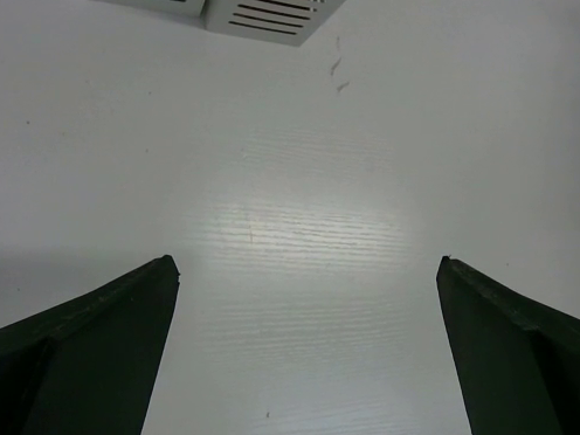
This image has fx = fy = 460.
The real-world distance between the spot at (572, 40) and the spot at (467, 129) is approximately eight inches.
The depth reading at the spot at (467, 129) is sixteen inches.
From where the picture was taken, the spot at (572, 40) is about nineteen inches away.
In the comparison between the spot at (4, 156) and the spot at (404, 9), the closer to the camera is the spot at (4, 156).
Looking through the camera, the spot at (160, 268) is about six inches away.
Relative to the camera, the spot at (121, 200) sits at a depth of twelve inches.
